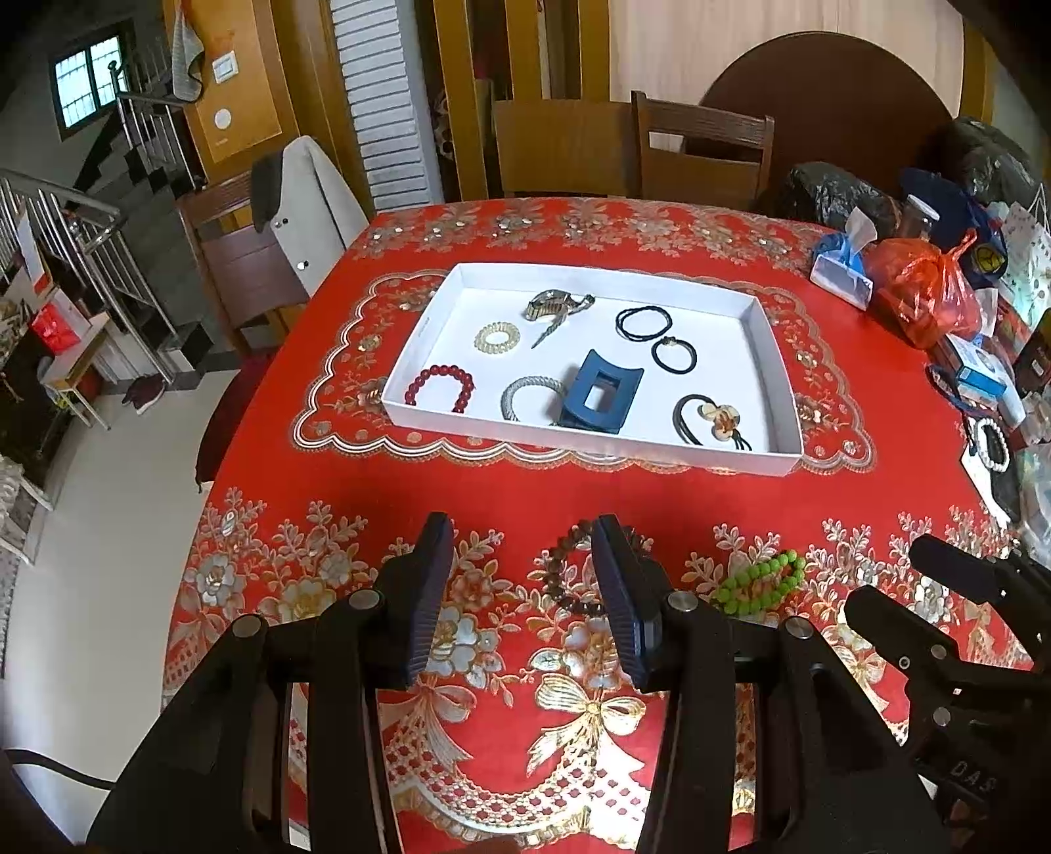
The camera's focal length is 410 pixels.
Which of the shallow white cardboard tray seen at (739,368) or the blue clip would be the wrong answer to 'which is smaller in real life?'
The shallow white cardboard tray.
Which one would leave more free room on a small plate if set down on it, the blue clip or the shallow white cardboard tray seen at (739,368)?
The blue clip.
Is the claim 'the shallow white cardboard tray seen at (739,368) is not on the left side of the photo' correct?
Yes.
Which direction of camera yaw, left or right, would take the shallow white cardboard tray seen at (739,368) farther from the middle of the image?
Left.
